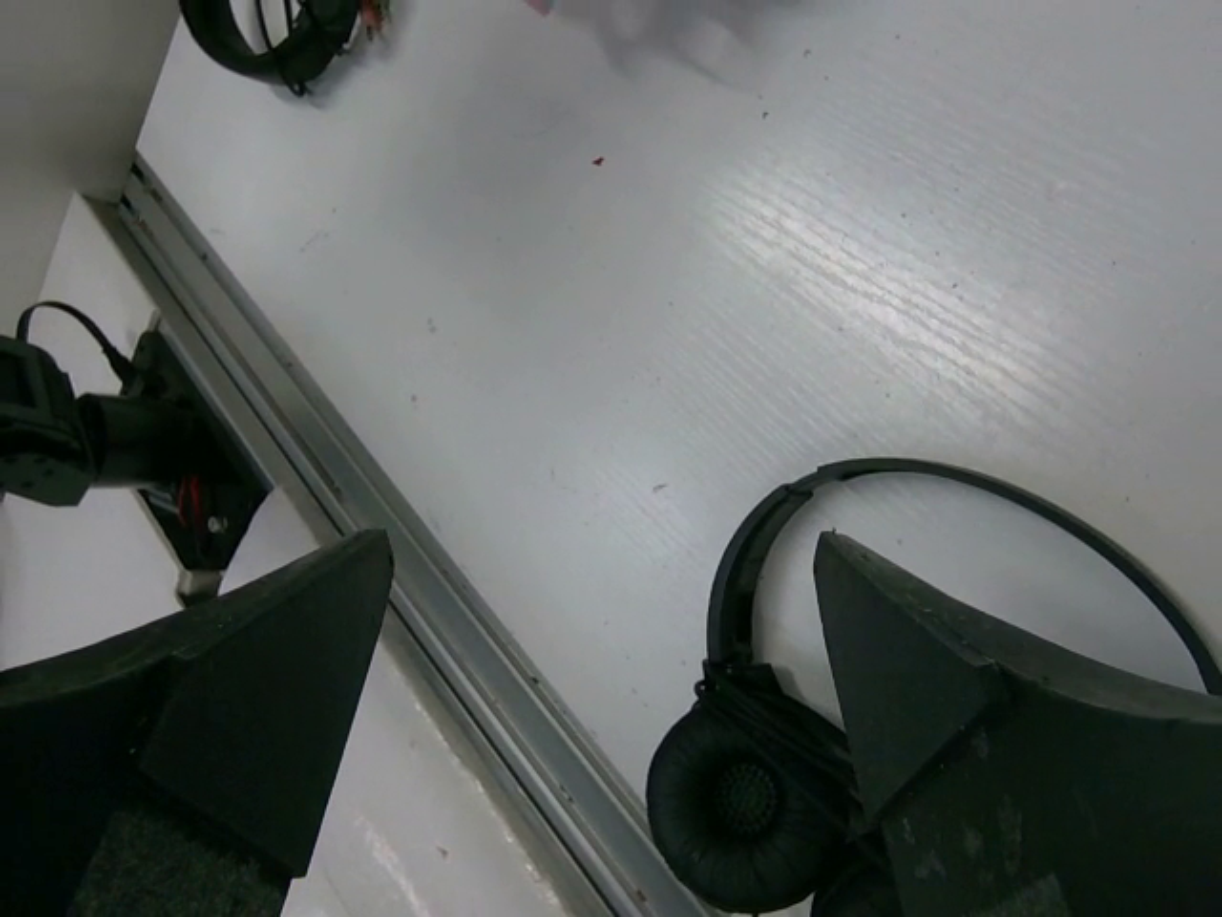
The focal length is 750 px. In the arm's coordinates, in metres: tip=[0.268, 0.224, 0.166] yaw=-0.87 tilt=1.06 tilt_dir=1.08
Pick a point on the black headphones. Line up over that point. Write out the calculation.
Black headphones: pixel (308, 56)
Going straight down, the gripper lands at: (842, 531)
Error right in the picture ≈ -0.295 m
Error up in the picture ≈ 0.270 m
Picture right, in the arm's axes = (cos(yaw), sin(yaw)) = (cos(-0.87), sin(-0.87)) = (0.645, -0.764)
Picture up, in the arm's axes = (-sin(yaw), cos(yaw)) = (0.764, 0.645)
Move = error right × picture right + error up × picture up = -0.295 × (0.645, -0.764) + 0.270 × (0.764, 0.645) = (0.016, 0.400) m
Target = tip + move = (0.268, 0.224) + (0.016, 0.400) = (0.284, 0.624) m
Length of the move = √(0.016² + 0.400²) = 0.400 m
Lined up to begin with (within 0.02 m)? 0.400 ≥ 0.02, so no
